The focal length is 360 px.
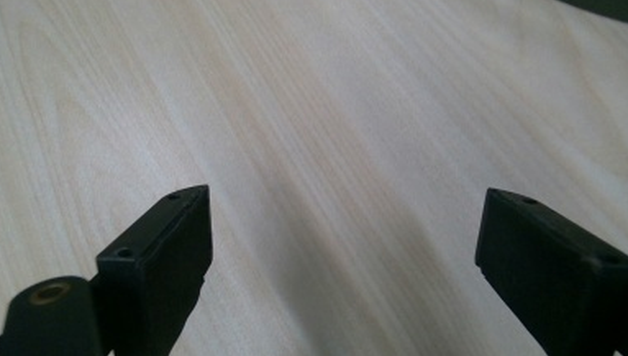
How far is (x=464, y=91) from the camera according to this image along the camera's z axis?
13.8 cm

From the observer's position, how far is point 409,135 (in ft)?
0.448

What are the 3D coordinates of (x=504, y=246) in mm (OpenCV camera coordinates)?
(45, 16, 85)

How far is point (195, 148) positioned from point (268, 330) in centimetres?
7.4

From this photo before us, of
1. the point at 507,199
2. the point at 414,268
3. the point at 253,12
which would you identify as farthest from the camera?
the point at 253,12

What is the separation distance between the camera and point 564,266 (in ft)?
0.221

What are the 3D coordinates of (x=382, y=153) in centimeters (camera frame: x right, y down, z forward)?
(2.6, -0.9, 13.6)

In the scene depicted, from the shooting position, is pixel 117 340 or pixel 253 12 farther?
pixel 253 12

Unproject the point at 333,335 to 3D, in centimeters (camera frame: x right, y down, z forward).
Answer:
(0.7, 5.5, 12.5)

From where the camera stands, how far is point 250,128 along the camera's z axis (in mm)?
141

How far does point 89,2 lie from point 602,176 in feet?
0.719

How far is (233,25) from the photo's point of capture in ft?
0.490

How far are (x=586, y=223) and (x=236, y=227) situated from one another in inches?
4.96

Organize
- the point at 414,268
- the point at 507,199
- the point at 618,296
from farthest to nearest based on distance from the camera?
the point at 414,268
the point at 507,199
the point at 618,296

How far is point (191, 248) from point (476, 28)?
134mm

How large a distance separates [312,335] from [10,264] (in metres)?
0.119

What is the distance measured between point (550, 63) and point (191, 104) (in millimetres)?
142

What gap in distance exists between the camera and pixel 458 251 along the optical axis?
128 millimetres

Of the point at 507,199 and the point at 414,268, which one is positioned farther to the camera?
the point at 414,268

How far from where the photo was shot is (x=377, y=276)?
0.128 meters

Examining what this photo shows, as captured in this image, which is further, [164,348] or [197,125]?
[197,125]

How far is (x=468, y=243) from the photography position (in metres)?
0.128

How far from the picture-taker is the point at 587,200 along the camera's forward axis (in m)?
0.129
